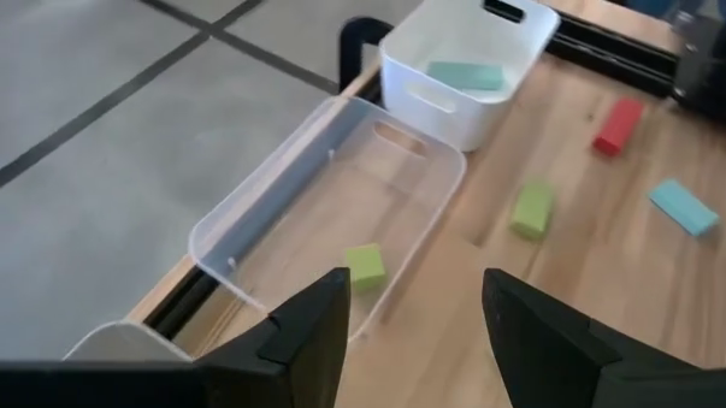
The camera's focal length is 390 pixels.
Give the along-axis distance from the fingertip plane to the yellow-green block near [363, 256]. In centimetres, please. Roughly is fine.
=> Approx. 19 centimetres.
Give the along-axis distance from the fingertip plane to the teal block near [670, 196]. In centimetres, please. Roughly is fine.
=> Approx. 29 centimetres.
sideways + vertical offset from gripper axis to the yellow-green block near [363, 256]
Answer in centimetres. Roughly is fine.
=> Go 3 centimetres left and 8 centimetres down.
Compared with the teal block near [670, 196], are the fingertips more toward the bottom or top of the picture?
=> The fingertips are nearer the bottom of the picture than the teal block near [670, 196].
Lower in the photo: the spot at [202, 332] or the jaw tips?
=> The spot at [202, 332] is lower in the photo.
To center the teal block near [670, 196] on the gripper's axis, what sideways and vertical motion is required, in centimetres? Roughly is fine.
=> You'd move 28 centimetres right and 6 centimetres down.
